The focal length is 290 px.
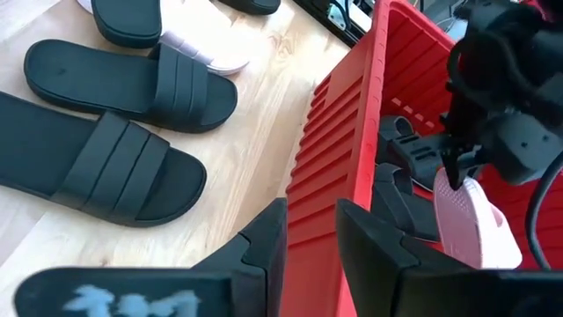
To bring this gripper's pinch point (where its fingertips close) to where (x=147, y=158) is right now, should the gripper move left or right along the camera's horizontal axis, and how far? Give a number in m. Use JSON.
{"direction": "left", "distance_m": 0.153}

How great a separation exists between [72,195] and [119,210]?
0.137 feet

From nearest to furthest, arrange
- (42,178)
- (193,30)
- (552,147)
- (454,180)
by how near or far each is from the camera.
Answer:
1. (552,147)
2. (42,178)
3. (454,180)
4. (193,30)

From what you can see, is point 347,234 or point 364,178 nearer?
point 347,234

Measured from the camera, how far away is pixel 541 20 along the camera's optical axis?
0.21m

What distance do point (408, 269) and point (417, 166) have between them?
0.26 meters

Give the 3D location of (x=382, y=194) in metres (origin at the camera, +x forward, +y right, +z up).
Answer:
(0.462, 0.163, -0.054)

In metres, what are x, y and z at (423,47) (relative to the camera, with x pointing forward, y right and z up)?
(0.468, 0.234, 0.189)

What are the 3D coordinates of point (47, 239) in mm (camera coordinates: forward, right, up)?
(274, -229, -77)

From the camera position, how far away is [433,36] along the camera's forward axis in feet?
1.48

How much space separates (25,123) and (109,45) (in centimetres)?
15.6

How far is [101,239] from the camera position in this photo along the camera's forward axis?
29.7 centimetres

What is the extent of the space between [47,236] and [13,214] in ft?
0.12

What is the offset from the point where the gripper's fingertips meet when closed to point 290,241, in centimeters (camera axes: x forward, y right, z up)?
(23.4, -0.1, -7.9)

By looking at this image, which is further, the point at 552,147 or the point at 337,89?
the point at 337,89

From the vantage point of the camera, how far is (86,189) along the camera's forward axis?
0.26 meters

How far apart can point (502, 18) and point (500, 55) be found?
1.29 inches

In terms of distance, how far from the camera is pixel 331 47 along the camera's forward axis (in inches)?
25.58

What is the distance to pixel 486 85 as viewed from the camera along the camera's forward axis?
24.7 cm

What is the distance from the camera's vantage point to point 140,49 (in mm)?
380

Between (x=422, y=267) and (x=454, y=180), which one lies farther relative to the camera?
(x=454, y=180)

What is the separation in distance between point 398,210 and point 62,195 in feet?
1.47

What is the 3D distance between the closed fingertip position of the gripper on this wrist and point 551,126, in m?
0.21

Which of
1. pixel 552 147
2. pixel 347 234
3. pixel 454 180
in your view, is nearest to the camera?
pixel 347 234

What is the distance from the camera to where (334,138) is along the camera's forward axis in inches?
14.70

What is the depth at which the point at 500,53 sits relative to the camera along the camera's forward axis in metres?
0.22

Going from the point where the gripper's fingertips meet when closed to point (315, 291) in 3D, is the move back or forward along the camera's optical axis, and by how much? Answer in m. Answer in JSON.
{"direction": "forward", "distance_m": 0.136}
